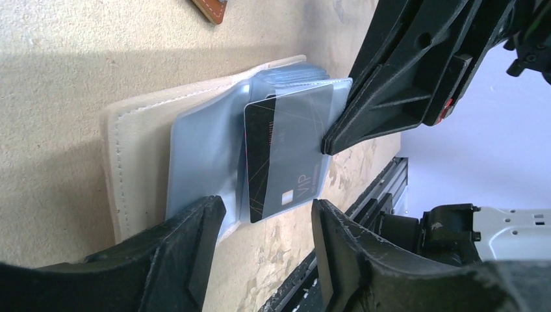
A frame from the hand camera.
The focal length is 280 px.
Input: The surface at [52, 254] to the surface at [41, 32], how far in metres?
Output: roughly 0.082 m
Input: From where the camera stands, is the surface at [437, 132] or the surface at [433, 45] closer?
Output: the surface at [433, 45]
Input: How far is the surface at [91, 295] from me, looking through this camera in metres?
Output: roughly 0.049 m
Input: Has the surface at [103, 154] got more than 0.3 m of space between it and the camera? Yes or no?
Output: no
